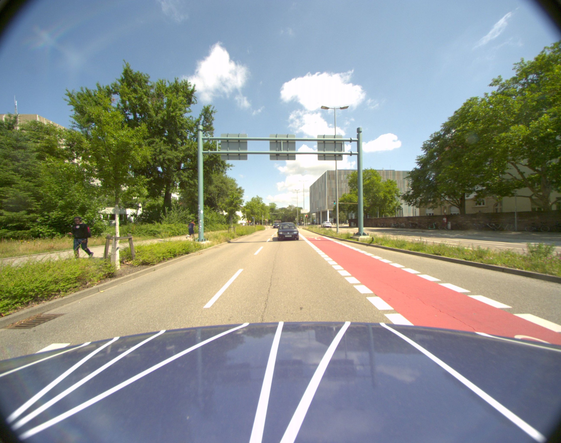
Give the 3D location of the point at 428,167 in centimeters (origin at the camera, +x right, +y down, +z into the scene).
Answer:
(2122, -804, 2849)

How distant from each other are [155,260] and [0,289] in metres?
3.66

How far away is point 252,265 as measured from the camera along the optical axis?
773cm

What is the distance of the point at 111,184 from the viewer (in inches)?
244

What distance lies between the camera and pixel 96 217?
46.0ft

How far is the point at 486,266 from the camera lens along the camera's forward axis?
18.5 feet

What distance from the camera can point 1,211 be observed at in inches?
465

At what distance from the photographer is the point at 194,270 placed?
7242 millimetres

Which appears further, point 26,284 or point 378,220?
point 378,220

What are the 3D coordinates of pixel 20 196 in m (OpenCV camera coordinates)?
(-15.02, -1.54, 11.32)

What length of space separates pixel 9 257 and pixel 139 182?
716cm

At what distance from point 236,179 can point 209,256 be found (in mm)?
49540

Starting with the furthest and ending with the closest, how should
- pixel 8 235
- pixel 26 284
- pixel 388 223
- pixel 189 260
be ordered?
pixel 388 223 > pixel 8 235 > pixel 189 260 > pixel 26 284

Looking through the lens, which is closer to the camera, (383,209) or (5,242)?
(5,242)

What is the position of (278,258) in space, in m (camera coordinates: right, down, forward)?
(-0.14, 1.60, 9.01)

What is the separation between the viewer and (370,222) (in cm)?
4970

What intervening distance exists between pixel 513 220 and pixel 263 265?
31082 millimetres

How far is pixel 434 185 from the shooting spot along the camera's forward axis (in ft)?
88.7

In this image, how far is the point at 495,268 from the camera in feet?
17.8

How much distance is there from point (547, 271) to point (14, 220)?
2248 cm

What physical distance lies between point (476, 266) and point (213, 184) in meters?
29.3

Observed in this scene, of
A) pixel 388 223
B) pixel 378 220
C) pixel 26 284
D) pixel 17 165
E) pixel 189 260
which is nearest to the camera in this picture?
pixel 26 284

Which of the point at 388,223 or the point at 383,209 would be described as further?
the point at 383,209
